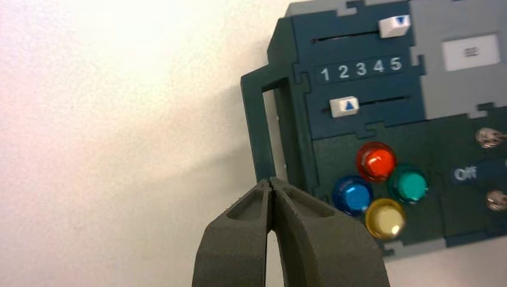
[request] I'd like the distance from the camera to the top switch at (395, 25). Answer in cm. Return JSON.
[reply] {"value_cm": 19.9}
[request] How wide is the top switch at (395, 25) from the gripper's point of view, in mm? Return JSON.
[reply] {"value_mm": 14}
